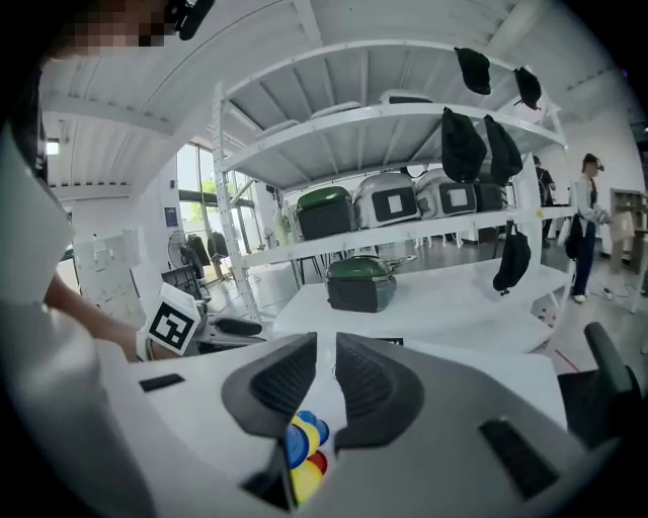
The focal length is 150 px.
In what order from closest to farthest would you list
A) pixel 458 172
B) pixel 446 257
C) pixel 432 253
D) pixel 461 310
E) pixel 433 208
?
pixel 458 172 → pixel 461 310 → pixel 433 208 → pixel 446 257 → pixel 432 253

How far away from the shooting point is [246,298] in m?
0.623

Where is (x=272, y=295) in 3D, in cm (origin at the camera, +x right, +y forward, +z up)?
(-90.4, 238.6, -60.0)

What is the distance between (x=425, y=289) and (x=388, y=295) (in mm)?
288

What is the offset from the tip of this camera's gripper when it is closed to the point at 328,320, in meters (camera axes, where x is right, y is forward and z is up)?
(0.009, 0.582, -0.233)

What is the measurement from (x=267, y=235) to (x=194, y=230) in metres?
2.435

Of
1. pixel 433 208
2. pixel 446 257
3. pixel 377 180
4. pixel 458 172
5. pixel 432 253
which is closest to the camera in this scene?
pixel 458 172

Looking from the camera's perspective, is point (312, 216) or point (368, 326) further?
point (312, 216)

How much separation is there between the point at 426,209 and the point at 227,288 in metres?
3.839

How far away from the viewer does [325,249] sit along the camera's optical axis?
511mm

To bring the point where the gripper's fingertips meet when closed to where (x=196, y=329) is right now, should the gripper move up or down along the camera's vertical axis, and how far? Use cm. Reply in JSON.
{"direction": "down", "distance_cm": 5.3}

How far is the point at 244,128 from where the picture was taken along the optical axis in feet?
8.755

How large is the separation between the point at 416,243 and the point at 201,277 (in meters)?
5.208

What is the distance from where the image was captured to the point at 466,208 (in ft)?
1.923

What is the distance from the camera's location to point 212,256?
3.386 meters

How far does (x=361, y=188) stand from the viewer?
730 mm

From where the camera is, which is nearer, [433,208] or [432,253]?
[433,208]

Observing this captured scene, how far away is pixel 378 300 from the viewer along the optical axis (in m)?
0.646

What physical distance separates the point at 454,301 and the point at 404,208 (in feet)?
1.686

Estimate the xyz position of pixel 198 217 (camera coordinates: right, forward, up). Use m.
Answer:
(-3.608, 3.444, 1.188)

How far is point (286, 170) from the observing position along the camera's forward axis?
0.772m

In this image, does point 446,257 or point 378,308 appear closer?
point 378,308

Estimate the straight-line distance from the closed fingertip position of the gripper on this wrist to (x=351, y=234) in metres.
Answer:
0.412

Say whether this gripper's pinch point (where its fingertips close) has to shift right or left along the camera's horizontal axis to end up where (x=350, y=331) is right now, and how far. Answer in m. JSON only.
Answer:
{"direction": "right", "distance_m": 0.099}

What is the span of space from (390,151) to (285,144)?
595 millimetres

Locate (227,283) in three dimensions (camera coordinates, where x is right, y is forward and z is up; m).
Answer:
(-2.616, 3.526, -0.635)

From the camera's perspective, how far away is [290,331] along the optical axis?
2.102ft
